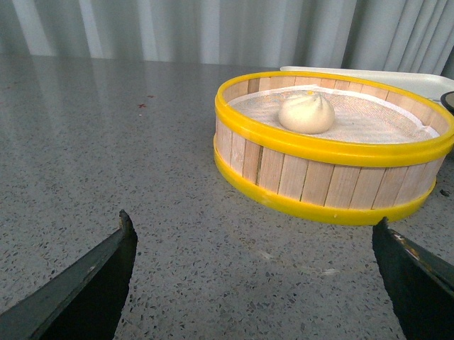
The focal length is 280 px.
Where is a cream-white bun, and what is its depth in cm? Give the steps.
Pixel: (306, 113)
Opposite edges: (281, 106), (333, 119)
Span in pixels = sqrt((333 - 281)^2 + (119 - 106)^2) = 54 px
Actual span: about 5.4 cm
Depth = focal length * actual span / span in pixels = 280 * 5.4 / 54 = 28.0 cm
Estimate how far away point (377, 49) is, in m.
0.68
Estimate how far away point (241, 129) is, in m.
0.22
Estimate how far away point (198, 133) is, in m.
0.35
